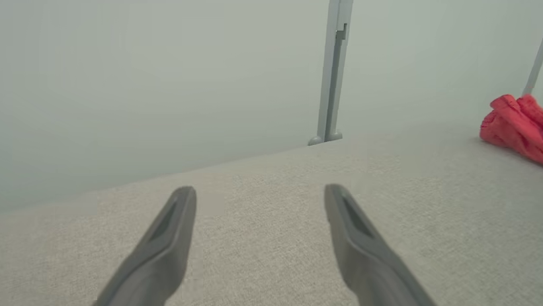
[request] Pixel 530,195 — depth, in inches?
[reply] 12.8 in.
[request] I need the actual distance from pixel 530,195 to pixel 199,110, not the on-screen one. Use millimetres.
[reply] 546 mm.
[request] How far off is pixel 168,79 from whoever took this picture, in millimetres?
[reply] 611 mm.
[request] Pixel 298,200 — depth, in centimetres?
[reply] 30.5 cm.
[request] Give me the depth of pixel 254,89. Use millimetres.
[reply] 708 mm.
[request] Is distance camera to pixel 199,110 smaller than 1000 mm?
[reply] Yes.
